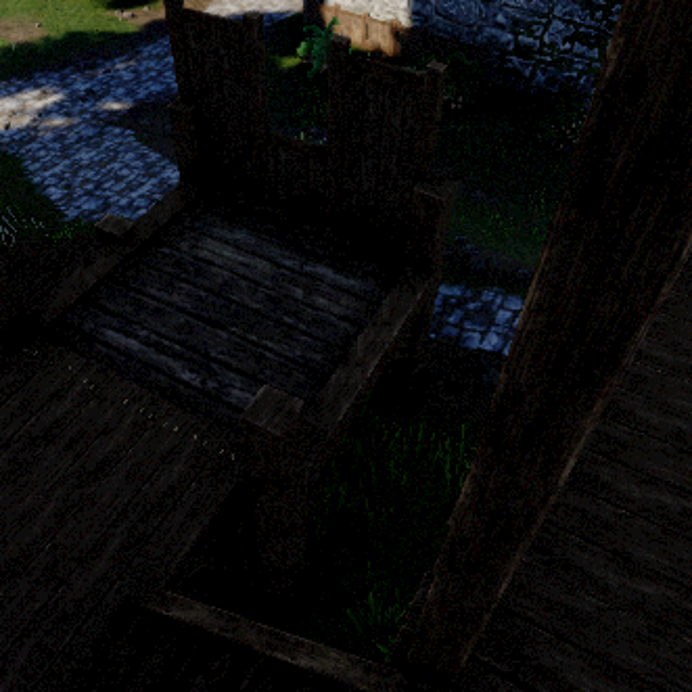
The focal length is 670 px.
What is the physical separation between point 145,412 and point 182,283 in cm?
171

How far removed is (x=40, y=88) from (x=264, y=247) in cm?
1517

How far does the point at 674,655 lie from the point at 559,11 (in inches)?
712

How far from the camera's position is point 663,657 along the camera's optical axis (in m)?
3.70

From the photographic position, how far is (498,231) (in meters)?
14.1

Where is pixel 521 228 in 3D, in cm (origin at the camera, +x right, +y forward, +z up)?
(389, 1466, 263)

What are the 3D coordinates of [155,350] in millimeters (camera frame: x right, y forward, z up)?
(-1840, 6497, -22)

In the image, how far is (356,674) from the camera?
3.58 meters

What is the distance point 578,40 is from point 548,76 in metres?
1.31

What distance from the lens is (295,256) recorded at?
24.3 ft

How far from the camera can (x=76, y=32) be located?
21.1 metres

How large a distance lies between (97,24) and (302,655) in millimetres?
23040

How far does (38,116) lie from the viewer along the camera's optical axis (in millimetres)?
17890

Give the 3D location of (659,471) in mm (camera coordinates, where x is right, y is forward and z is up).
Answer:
(2053, 4420, -808)

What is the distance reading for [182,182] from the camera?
804 cm

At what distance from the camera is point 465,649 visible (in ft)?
9.98

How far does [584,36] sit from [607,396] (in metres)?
19.3

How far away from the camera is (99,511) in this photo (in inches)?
210
